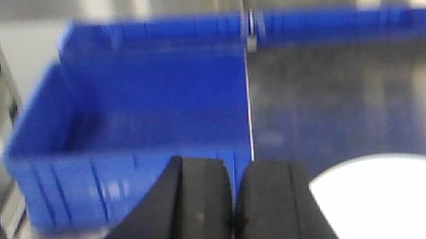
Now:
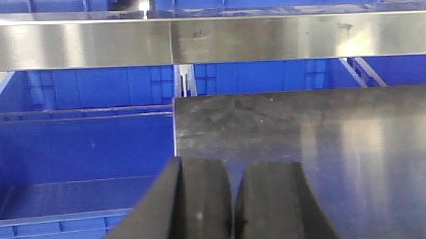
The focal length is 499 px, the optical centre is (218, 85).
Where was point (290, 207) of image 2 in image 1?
on the gripper
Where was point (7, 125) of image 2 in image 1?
[80, 61]
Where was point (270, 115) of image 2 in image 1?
[348, 68]
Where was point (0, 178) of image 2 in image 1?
[76, 110]
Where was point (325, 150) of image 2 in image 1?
[410, 110]
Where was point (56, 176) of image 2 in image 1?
[128, 109]
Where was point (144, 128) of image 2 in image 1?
[212, 64]
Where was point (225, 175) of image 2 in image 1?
on the gripper
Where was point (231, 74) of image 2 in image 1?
hidden
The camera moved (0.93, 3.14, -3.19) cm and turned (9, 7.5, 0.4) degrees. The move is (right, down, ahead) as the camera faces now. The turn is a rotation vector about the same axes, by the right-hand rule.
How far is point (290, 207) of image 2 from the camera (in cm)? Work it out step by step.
In image 1: it moves with the camera, so can't triangulate
Depth ≈ 9.6 cm
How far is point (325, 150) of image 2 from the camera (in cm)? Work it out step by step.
In image 1: (410, 110)
Lens distortion: small
Corrected for the turn = (410, 110) rotated by (-9, -7.5, -0.4) degrees = (342, 186)
Disparity in y = 186 − 150 = 36 px
Pixels from centre = 186 − 85 = 101 px
Depth = (focal length × move down − pixels from centre × move ahead) / disparity = (499 × 3.14 − 101 × (-3.19)) / 36 = (1566.86 − (-322.19)) / 36 = 1889.05 / 36 = 52.5 cm
